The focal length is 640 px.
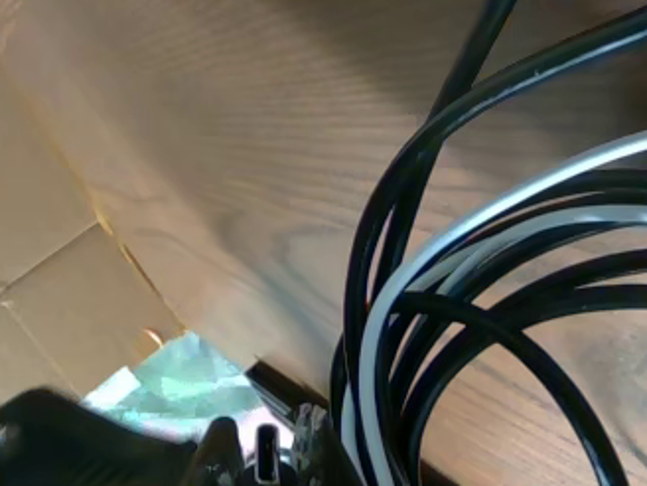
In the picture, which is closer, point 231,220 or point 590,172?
point 590,172

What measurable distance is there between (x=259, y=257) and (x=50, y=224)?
577 millimetres

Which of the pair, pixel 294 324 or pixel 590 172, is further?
pixel 294 324

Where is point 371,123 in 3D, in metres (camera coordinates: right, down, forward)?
(0.015, -0.038, 0.208)

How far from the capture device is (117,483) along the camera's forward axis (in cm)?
12.3

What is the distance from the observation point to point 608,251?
163 mm

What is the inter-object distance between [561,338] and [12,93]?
828 millimetres

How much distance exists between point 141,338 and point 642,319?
88.7cm

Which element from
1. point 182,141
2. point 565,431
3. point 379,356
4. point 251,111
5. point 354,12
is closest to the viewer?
point 379,356

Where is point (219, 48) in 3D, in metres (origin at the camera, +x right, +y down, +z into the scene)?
(-0.043, -0.081, 0.262)

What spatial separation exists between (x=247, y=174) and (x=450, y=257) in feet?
0.66

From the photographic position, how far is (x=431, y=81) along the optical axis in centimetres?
17.3

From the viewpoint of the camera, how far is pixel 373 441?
134 millimetres

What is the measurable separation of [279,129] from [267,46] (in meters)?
0.04

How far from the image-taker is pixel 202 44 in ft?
0.90

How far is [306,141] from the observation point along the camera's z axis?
0.25 m

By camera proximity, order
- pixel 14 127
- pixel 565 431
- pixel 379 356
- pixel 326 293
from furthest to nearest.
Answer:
pixel 14 127
pixel 326 293
pixel 565 431
pixel 379 356

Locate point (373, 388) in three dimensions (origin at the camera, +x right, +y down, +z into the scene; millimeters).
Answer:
(10, 30, 136)

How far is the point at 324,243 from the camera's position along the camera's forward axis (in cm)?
30.9

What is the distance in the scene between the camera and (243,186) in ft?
1.14

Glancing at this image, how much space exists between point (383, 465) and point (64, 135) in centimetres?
72.2

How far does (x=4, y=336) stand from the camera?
2.829 feet

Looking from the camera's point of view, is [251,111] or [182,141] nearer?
[251,111]
